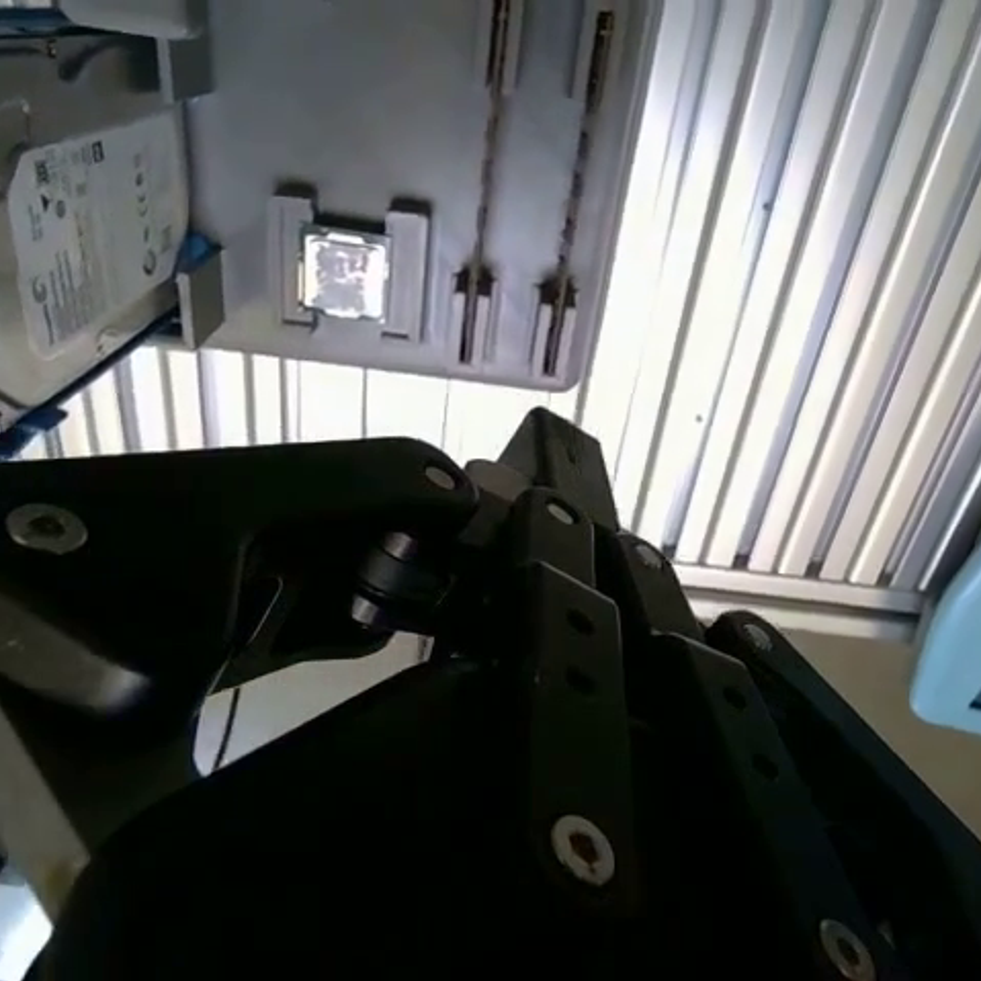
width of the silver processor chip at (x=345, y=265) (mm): 36
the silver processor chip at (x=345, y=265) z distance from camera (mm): 333
